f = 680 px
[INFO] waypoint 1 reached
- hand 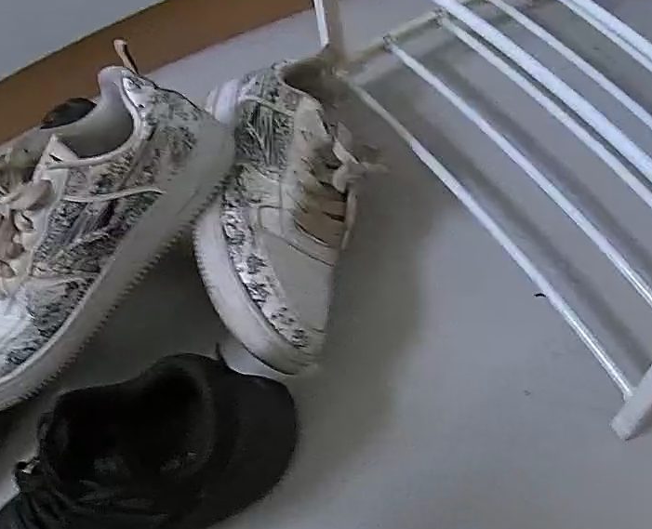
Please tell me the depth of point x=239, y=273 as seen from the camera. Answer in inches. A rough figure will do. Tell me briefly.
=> Close to 18 in.
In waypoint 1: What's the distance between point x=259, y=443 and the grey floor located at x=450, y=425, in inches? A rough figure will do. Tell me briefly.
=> Somewhere around 6 in.
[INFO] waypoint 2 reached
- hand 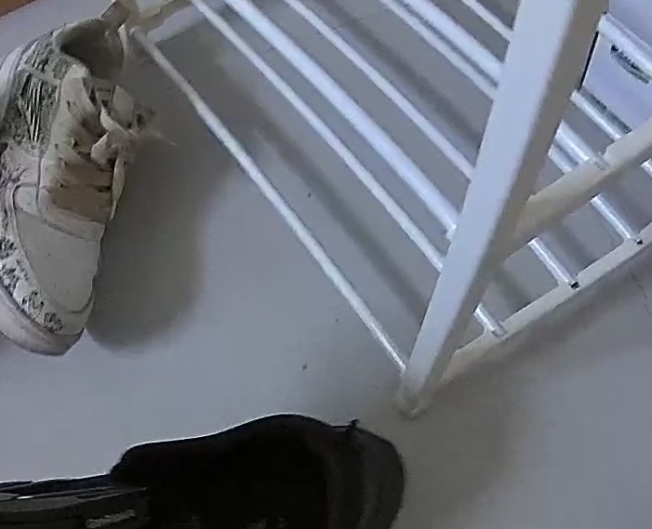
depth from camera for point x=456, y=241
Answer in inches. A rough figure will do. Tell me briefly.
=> 11 in or so.
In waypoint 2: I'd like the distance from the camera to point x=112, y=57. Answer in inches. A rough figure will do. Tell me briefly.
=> Depth: 21 in.
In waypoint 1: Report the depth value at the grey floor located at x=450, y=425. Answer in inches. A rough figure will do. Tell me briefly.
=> It's about 19 in away.
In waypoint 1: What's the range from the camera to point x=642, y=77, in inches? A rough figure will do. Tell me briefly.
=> 25 in or so.
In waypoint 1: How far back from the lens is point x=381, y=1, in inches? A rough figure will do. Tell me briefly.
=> About 30 in from the camera.
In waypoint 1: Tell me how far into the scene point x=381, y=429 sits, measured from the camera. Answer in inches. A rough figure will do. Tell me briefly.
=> That's 20 in.
